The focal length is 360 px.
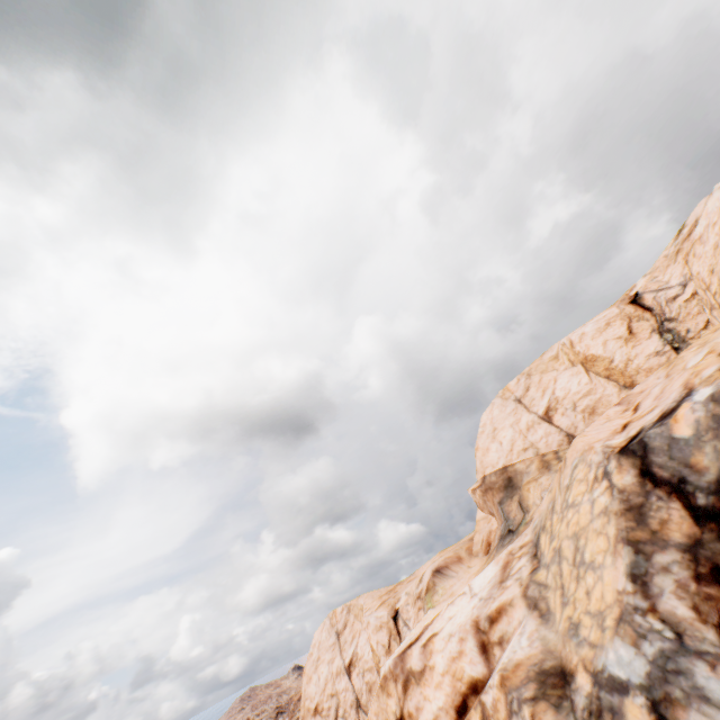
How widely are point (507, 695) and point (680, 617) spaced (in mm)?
6261

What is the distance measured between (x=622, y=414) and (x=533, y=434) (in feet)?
73.5

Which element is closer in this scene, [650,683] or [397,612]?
[650,683]

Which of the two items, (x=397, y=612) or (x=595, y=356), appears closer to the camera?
(x=595, y=356)

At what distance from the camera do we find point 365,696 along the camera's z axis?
40.1 metres

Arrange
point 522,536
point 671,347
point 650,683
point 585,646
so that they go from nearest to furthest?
point 650,683, point 585,646, point 522,536, point 671,347

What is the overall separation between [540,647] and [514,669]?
1148mm

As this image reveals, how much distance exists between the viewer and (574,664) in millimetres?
10938

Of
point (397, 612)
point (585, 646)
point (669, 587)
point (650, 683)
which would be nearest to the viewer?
point (650, 683)

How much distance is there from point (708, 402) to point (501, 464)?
96.2ft

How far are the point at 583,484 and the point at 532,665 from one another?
624 centimetres

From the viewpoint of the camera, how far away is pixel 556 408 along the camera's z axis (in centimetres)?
3441

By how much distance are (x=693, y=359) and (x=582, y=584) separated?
9.66 metres

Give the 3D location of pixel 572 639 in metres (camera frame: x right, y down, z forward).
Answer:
(6.71, 8.85, 11.40)

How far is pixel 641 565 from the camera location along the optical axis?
33.5ft

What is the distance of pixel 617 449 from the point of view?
12555 mm

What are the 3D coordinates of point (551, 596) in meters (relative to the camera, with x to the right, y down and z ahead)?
(6.99, 8.63, 13.12)

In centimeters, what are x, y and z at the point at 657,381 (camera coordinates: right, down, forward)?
(1242, 92, 1503)

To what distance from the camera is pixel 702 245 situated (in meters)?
17.7

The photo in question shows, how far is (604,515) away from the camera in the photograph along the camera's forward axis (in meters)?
11.8

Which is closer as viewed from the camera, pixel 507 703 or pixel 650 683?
pixel 650 683

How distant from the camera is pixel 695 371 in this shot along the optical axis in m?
12.9

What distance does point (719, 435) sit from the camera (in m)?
10.4
